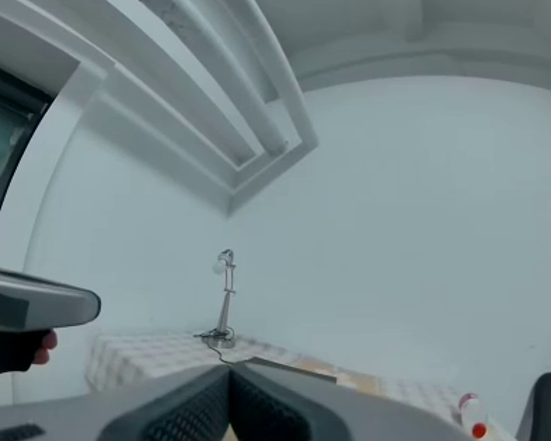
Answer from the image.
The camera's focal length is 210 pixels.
The distance from the camera to the spot at [282, 282] comes out to 1.033 metres.
By my estimate, the spot at [239, 227] is 1.267 metres from the camera.
The camera is separated from the spot at [300, 273] by 1.016 metres.
The depth of the spot at [356, 247] is 0.972 metres.
The spot at [282, 282] lies at a distance from the spot at [145, 118] of about 1.022 metres.
The distance from the camera to the spot at [145, 118] is 0.820 metres.
Straight-line distance, the spot at [136, 115] to the spot at [142, 167]: 0.243 metres.
The camera is separated from the spot at [142, 167] by 0.797 metres.
